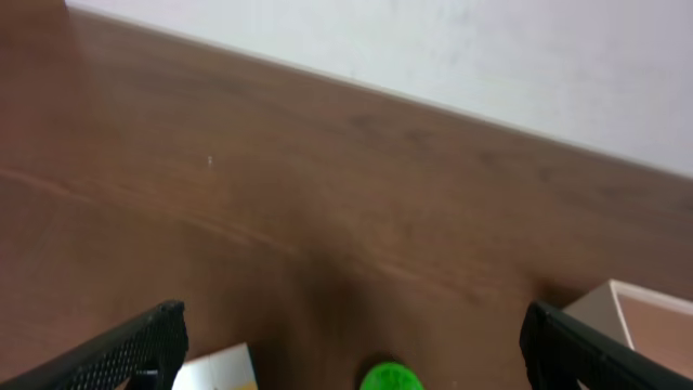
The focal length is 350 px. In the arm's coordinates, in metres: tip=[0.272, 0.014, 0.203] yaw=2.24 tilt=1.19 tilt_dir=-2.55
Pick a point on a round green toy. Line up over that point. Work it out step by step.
Round green toy: pixel (386, 373)
Going straight down, the gripper lands: below the image
Gap right in the image ≈ 0.071 m
Gap up in the image ≈ 0.040 m
Image right, in the arm's axes = (cos(yaw), sin(yaw)) = (cos(2.24), sin(2.24)) = (-0.620, 0.784)
Image up, in the arm's axes = (-sin(yaw), cos(yaw)) = (-0.784, -0.620)
Move = gap right × image right + gap up × image up = 0.071 × (-0.620, 0.784) + 0.040 × (-0.784, -0.620) = (-0.075, 0.031) m
Goal = tip + move = (0.272, 0.014) + (-0.075, 0.031) = (0.197, 0.045) m
Length of the move = √((-0.075)² + 0.031²) = 0.081 m
Lined up to begin with (within 0.02 m)? 0.081 ≥ 0.02, so no
